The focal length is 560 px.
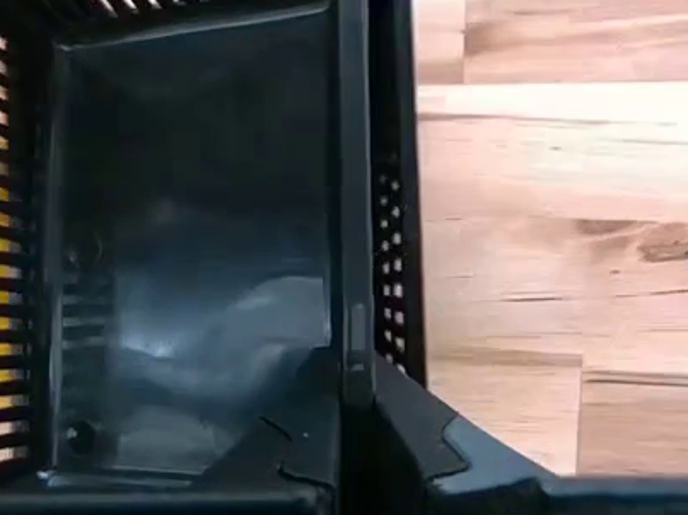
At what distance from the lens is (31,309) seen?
15.8 cm

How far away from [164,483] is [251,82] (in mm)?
118

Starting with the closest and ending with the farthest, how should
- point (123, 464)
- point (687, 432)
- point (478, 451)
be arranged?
point (478, 451) → point (123, 464) → point (687, 432)

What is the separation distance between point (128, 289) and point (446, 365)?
0.107m

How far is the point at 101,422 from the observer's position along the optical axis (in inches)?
6.13

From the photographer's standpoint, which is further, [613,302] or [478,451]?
[613,302]

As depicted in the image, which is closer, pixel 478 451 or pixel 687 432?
pixel 478 451

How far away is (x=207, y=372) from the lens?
0.155 metres

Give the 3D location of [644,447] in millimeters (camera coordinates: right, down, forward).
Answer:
(95, 61, 184)

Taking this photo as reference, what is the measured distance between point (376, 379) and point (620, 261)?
0.132m

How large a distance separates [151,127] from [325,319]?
0.259 ft

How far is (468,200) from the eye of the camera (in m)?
0.193

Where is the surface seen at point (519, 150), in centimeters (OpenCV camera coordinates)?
(5.8, -3.5, 19.2)

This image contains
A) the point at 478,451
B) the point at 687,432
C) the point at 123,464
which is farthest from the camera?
the point at 687,432

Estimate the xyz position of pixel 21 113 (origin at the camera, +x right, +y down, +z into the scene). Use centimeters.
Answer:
(-9.9, -4.4, 16.2)

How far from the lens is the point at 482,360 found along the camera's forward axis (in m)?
0.191

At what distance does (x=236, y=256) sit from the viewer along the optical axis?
6.21 inches

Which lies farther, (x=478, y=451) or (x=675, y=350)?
(x=675, y=350)

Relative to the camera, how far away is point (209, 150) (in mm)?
162

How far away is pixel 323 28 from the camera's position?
0.162 meters

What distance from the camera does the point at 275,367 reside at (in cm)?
15.3

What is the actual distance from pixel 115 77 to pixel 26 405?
0.339 ft

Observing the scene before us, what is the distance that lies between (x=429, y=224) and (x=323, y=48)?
0.069m
